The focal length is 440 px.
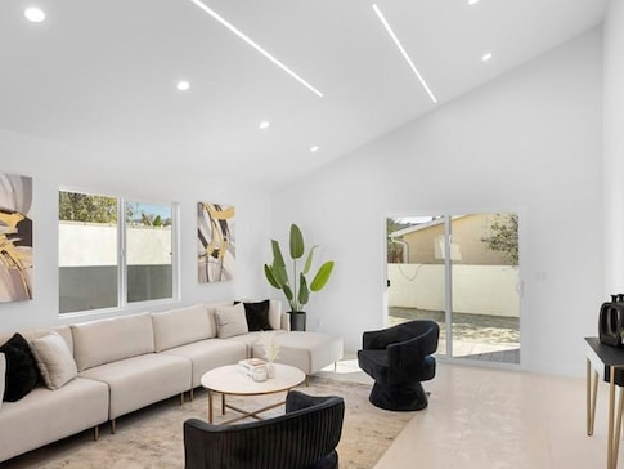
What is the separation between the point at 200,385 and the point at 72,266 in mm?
1749

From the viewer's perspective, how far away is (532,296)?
546 cm

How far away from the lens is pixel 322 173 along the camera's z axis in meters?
6.80

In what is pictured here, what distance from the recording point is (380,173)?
6398 millimetres

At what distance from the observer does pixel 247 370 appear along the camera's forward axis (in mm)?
3680

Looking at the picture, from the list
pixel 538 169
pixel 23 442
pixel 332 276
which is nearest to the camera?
pixel 23 442

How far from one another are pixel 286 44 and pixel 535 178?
141 inches

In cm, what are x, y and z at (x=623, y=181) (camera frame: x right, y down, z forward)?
(285, -48, 413)

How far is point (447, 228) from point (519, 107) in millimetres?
1726

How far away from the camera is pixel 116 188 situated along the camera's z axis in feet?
15.2

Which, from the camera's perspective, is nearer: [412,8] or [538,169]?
[412,8]

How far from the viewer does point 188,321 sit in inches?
193

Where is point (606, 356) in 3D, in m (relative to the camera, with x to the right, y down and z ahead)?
(1.98, 0.82, 2.98)

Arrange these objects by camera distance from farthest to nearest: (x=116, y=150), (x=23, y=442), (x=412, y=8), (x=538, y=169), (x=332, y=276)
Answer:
1. (x=332, y=276)
2. (x=538, y=169)
3. (x=116, y=150)
4. (x=412, y=8)
5. (x=23, y=442)

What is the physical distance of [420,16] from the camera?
391 centimetres

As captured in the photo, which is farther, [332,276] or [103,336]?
[332,276]

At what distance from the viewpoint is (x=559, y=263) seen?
17.5ft

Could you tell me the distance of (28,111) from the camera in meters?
3.44

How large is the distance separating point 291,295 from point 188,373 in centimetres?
252

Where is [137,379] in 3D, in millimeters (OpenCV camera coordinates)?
(-1505, 1244, 3643)

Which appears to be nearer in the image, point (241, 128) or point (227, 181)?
point (241, 128)

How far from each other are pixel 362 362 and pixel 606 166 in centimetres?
347

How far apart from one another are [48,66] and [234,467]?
9.54ft
